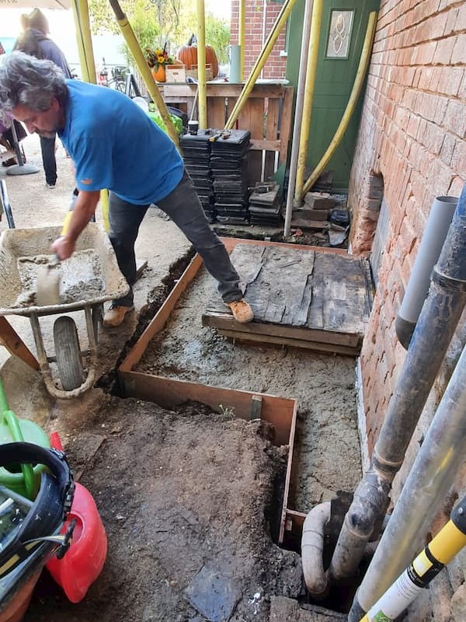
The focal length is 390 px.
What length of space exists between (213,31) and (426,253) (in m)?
19.8

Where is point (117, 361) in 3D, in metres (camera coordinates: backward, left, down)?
(-2.67, 0.79, 0.35)

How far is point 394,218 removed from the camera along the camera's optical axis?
7.11ft

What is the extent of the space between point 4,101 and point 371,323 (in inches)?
88.6

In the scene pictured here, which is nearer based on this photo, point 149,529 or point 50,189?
point 149,529

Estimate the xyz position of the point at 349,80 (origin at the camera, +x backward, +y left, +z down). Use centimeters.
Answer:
(-509, -152, -301)

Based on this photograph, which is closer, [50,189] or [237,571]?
[237,571]

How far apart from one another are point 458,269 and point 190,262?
11.3 ft

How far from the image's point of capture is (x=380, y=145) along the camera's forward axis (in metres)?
3.09

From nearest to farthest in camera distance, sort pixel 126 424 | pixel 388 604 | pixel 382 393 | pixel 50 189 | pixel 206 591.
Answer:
pixel 388 604, pixel 206 591, pixel 382 393, pixel 126 424, pixel 50 189

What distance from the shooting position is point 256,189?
491 cm

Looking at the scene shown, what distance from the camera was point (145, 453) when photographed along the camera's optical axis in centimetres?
202

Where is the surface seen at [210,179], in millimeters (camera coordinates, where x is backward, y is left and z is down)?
(-4715, 268, -1595)

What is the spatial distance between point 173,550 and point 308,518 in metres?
0.57

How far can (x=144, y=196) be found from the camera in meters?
2.47

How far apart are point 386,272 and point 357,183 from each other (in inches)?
105

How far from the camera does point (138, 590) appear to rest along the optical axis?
146 centimetres

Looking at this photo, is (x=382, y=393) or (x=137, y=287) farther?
(x=137, y=287)

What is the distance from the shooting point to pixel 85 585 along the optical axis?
1376mm

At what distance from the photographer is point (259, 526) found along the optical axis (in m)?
1.69

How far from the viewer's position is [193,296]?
11.9ft

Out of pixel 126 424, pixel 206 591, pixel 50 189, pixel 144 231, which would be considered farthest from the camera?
pixel 50 189

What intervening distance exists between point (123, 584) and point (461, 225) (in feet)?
5.39
